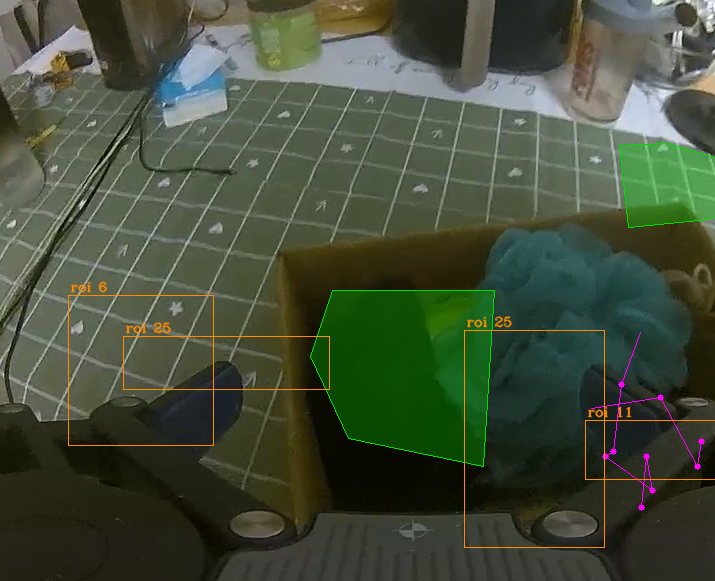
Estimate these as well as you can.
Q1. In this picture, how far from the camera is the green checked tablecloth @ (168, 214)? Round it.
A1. The estimated depth of the green checked tablecloth @ (168, 214) from the camera is 21 inches.

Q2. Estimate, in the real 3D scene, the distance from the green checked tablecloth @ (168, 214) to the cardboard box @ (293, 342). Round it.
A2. The estimated distance from the cardboard box @ (293, 342) to the green checked tablecloth @ (168, 214) is 13 inches.

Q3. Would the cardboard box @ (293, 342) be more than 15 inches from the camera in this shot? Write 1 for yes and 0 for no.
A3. 0

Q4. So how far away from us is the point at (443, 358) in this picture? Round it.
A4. The picture puts the point at (443, 358) at a depth of 10 inches.

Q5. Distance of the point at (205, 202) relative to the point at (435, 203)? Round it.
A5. The vector from the point at (435, 203) to the point at (205, 202) has a length of 9 inches.

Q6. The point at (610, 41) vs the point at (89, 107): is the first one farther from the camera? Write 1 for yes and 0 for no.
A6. 0

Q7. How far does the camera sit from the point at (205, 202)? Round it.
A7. In this image, the depth of the point at (205, 202) is roughly 21 inches.

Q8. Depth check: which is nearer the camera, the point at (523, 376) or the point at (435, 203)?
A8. Out of the point at (523, 376) and the point at (435, 203), closest to the camera is the point at (523, 376).

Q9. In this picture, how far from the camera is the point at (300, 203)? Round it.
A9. The point at (300, 203) is at a depth of 20 inches.

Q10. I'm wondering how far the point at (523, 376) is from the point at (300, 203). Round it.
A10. The straight-line distance between the point at (300, 203) and the point at (523, 376) is 14 inches.

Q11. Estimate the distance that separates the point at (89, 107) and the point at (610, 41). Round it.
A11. In the real scene, the point at (89, 107) and the point at (610, 41) are separated by 27 inches, point to point.

